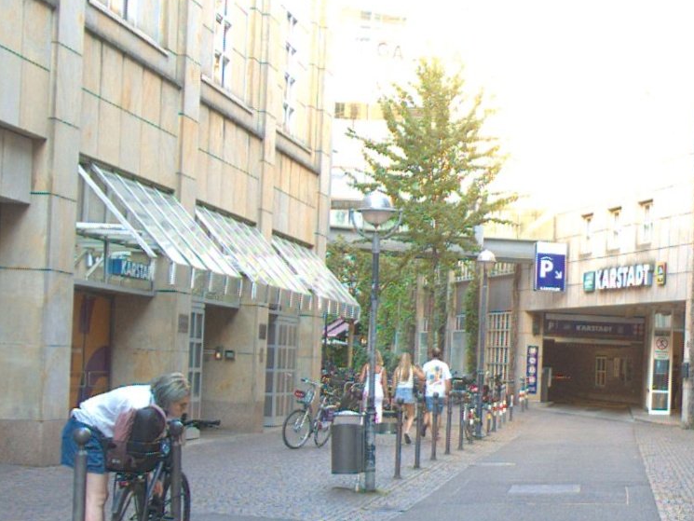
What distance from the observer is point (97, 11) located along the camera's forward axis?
68.8ft

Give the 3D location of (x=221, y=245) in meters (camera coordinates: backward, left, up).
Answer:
(-27.61, 2.23, 0.24)

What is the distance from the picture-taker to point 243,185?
28282 millimetres

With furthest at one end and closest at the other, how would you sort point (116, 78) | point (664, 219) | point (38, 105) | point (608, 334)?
point (608, 334) → point (664, 219) → point (116, 78) → point (38, 105)

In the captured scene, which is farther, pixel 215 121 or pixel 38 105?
pixel 215 121

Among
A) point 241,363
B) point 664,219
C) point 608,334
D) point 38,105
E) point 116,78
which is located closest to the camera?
point 38,105

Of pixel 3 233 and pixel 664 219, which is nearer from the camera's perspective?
pixel 3 233

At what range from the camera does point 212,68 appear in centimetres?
2699

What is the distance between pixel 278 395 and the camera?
3270cm

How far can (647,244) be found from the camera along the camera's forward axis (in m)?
42.3

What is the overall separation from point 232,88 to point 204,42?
2.71 metres

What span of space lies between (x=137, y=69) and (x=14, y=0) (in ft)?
14.3

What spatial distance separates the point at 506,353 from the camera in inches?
2211

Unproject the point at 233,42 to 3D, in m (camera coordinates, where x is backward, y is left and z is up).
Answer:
(-28.22, 2.03, 3.78)

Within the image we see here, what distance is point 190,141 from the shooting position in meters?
24.8

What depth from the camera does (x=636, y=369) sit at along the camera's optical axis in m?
55.5

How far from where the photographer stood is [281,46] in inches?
1202

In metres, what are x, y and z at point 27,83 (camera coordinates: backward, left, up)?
(-18.58, 3.75, 1.98)

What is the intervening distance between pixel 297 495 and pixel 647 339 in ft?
113

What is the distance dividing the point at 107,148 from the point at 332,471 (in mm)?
5210

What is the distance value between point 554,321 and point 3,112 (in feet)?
122

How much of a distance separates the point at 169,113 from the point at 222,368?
6995 mm

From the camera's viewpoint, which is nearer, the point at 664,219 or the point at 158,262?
the point at 158,262
